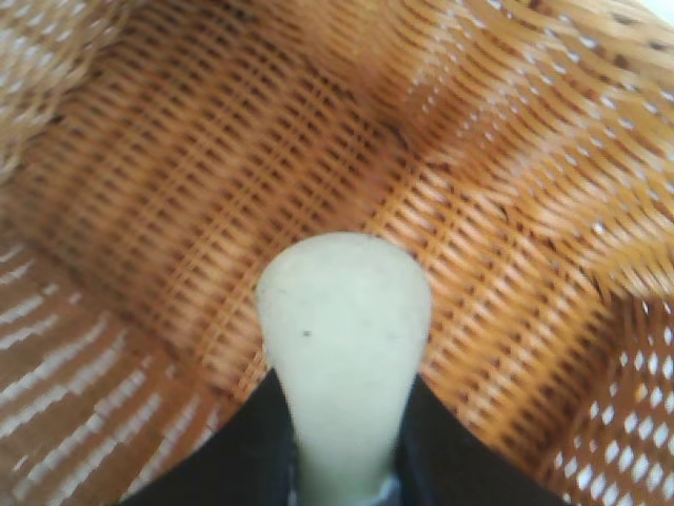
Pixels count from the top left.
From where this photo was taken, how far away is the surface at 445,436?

About 8.1 cm

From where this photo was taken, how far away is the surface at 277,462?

About 7.3 cm

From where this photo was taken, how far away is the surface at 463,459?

About 7.5 cm

